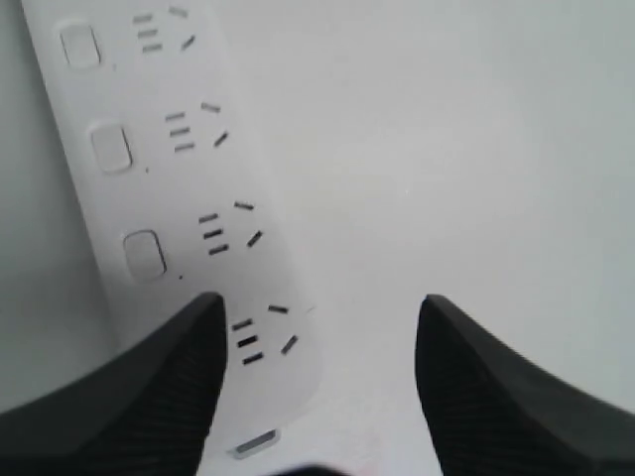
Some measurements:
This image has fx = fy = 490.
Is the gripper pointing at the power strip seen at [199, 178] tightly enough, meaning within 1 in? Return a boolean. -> False
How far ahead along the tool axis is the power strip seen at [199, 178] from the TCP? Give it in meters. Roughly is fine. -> 0.08 m
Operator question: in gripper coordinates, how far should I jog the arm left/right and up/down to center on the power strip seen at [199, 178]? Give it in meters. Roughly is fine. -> 0.05 m to the left / 0.02 m up
